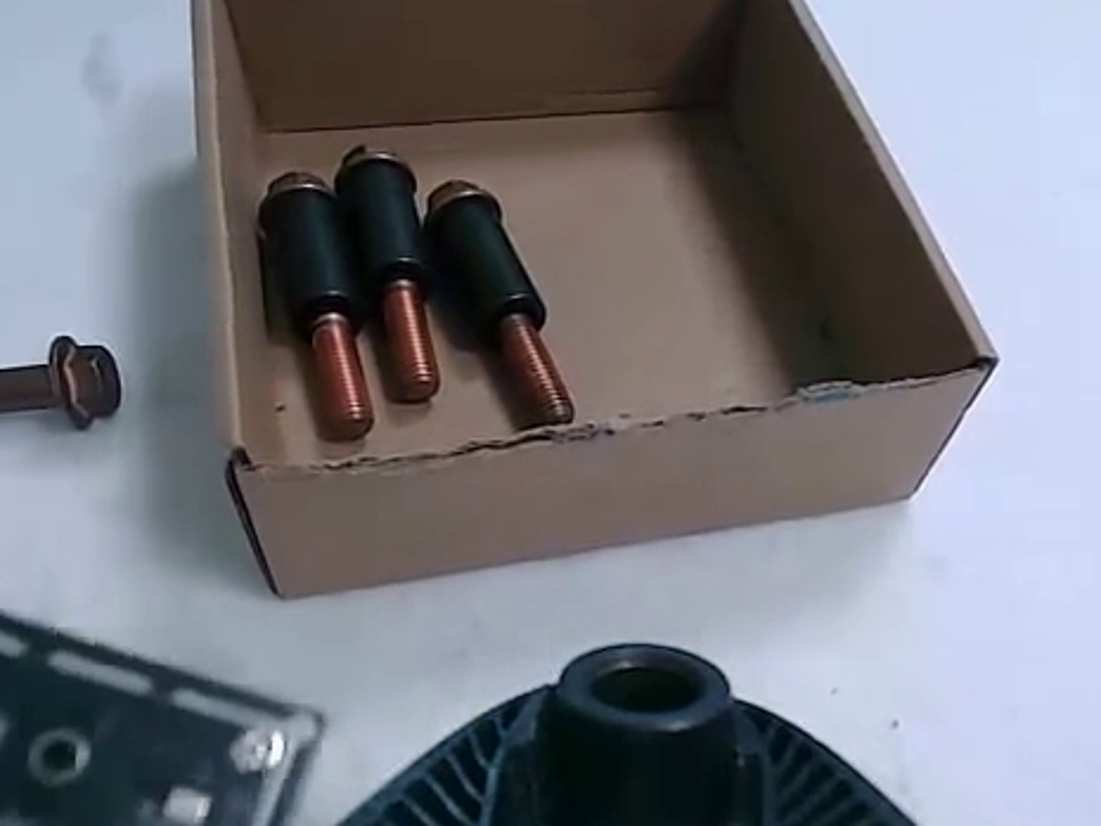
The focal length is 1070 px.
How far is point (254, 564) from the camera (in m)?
0.23
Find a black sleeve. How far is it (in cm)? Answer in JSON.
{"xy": [638, 817], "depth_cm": 12.0}
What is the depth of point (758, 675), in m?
0.23
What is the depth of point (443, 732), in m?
0.21
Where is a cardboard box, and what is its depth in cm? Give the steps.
Location: (616, 493)
Endpoints: (217, 293), (931, 231)
Size in the image = √((931 - 217)² + (293 - 231)²) = 717 px
Actual size ≈ 14.8 cm
Distance = focal length × actual size / size in the image = 1070 × 14.8 / 717 = 22.1 cm
